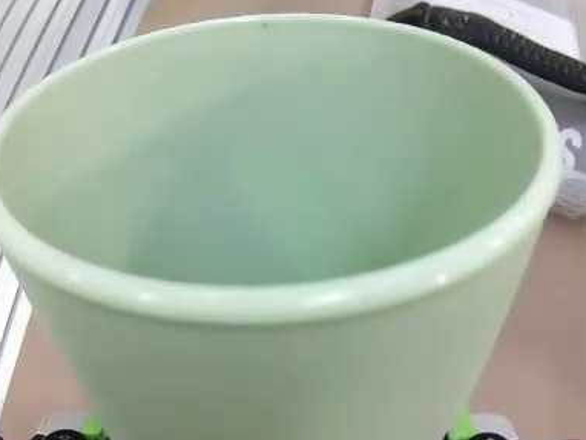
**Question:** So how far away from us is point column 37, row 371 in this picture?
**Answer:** 32.5 cm

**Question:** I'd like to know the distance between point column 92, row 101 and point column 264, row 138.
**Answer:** 3.8 cm

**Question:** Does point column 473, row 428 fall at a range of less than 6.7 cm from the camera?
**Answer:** no

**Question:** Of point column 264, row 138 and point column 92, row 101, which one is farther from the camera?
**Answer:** point column 264, row 138

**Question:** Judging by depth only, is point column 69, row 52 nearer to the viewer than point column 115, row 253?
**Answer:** no

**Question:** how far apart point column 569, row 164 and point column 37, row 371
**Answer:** 39.2 cm

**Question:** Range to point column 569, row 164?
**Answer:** 36.9 cm

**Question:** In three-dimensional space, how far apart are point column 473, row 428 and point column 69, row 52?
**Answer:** 57.8 cm

